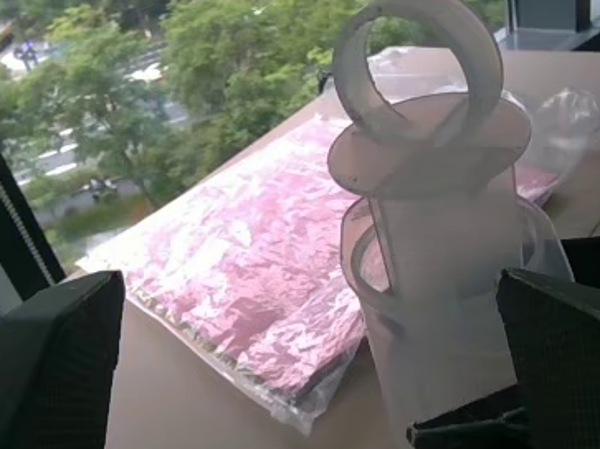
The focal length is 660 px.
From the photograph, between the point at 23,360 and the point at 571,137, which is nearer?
the point at 23,360

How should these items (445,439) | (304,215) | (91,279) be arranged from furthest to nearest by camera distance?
(304,215) > (445,439) > (91,279)

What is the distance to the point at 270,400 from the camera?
37.9 centimetres

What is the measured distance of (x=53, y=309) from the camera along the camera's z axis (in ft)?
0.258

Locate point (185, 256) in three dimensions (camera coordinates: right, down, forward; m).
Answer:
(-0.089, 0.025, 0.519)

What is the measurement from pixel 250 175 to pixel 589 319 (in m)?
0.547

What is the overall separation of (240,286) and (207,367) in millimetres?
68

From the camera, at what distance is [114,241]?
57.4 cm

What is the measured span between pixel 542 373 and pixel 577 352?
0.038 ft

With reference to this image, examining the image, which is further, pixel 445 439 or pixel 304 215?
pixel 304 215

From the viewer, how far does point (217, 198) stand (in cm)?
59.4

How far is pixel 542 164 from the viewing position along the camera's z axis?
52.5 cm

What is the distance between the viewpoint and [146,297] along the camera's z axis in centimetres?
48.7

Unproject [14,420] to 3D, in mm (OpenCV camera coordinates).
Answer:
(-27, 18, 60)

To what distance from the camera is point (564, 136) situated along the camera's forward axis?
1.776 ft

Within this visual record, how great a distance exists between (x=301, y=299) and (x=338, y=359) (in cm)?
6.1

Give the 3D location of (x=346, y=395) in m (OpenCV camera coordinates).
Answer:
(0.027, 0.100, 0.388)

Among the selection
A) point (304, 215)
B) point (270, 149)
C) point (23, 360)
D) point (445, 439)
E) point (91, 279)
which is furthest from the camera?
point (270, 149)

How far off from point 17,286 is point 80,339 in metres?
0.615

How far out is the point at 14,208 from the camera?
60.7 centimetres

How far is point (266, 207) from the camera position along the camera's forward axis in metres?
0.560

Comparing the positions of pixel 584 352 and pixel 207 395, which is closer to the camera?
pixel 584 352
